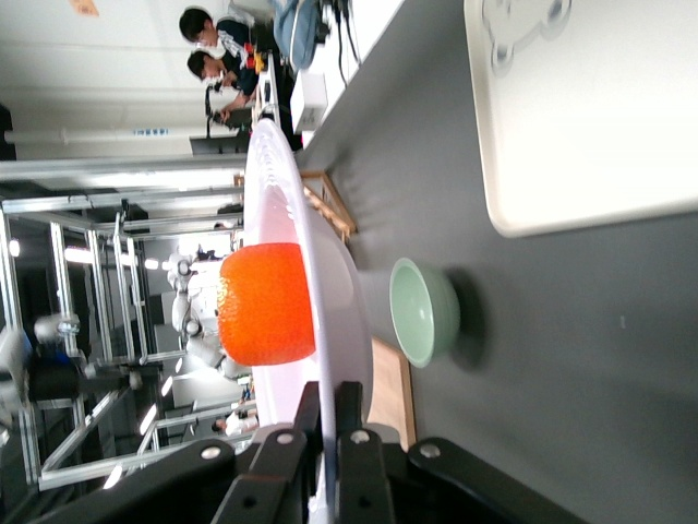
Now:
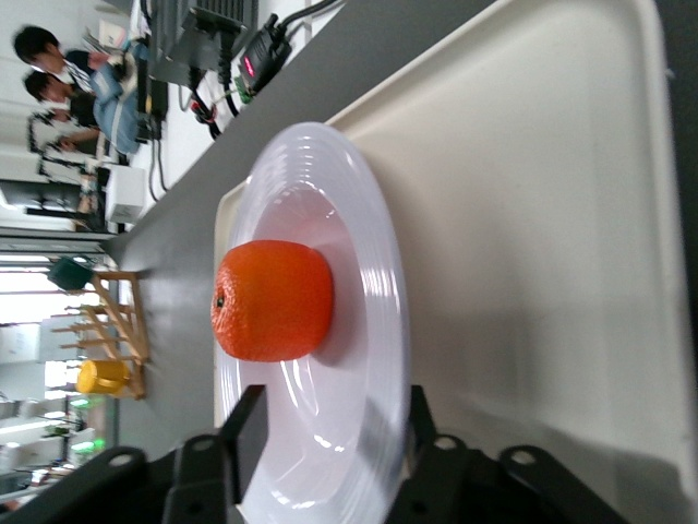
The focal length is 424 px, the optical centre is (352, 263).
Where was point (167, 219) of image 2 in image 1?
[369, 81]
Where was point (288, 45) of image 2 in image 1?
out of view
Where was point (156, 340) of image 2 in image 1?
[364, 206]
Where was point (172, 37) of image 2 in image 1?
out of view
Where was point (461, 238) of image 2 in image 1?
out of view
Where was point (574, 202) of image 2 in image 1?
out of view
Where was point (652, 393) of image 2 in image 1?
out of view
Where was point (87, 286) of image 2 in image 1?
hidden
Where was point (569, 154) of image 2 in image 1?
out of view
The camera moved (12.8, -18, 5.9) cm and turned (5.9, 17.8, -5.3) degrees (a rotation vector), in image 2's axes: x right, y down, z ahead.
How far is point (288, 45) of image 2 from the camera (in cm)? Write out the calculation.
Same point in image 1: out of view, so can't triangulate
Depth by eye ≈ 33.7 cm
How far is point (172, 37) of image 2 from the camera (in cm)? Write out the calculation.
Same point in image 1: out of view, so can't triangulate
Depth by eye ≈ 45.0 cm
